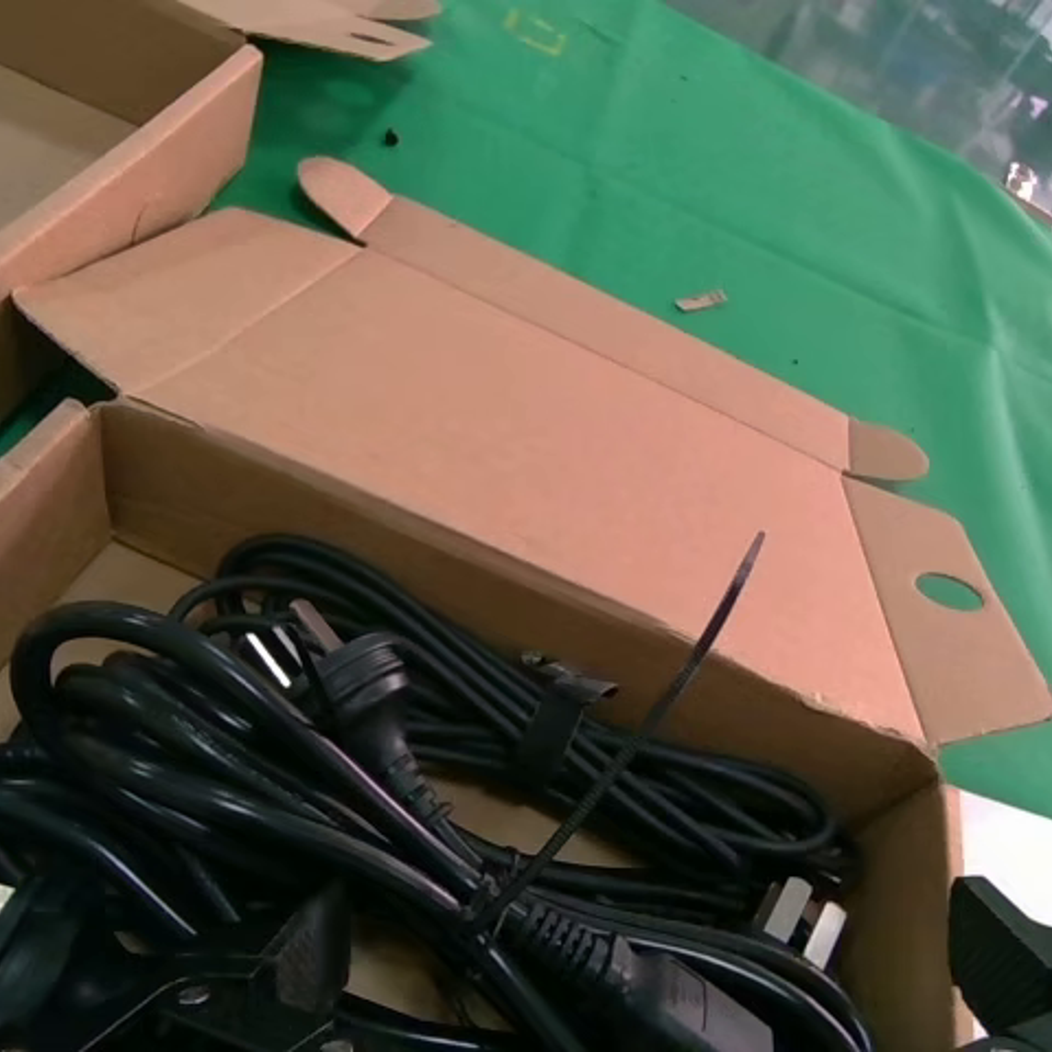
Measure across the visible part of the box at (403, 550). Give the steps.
Real size ≈ 27.2 cm
Opposite edges: (24, 441), (1007, 726)
Size in pixels = √((1007 - 24)² + (726 - 441)²) = 1023 px
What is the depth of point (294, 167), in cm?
37.6
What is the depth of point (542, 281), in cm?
39.2
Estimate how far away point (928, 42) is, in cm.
389.9
